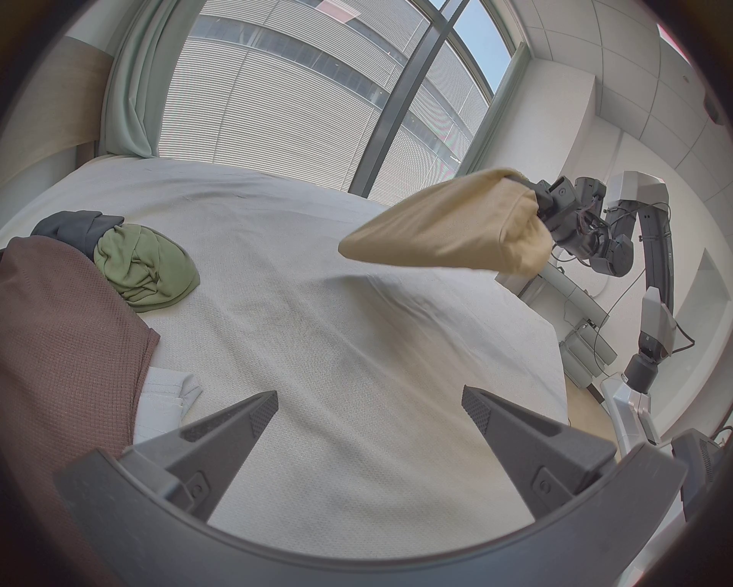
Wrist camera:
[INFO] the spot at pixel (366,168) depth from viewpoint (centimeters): 129.5
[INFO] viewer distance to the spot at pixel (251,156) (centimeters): 85.3
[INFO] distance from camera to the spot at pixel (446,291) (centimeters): 46.9
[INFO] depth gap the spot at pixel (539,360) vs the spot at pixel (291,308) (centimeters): 17.8
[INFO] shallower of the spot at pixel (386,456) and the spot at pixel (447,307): spot at pixel (386,456)
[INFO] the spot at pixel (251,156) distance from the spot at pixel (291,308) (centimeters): 114.0
